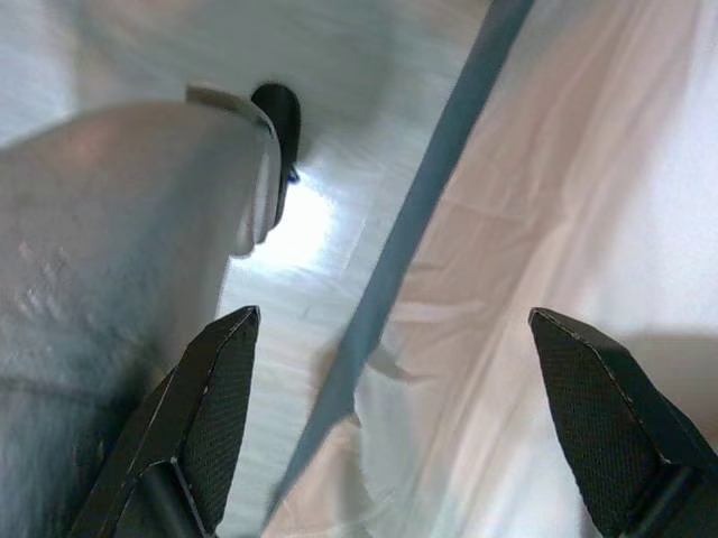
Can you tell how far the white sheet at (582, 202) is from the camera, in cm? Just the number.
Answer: 26.6
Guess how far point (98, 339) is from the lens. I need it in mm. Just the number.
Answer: 91
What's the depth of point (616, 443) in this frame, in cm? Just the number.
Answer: 7.9
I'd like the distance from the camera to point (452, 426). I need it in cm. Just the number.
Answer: 30.9
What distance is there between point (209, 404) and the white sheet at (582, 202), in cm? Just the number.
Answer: 25.3
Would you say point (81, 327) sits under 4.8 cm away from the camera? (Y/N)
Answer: N
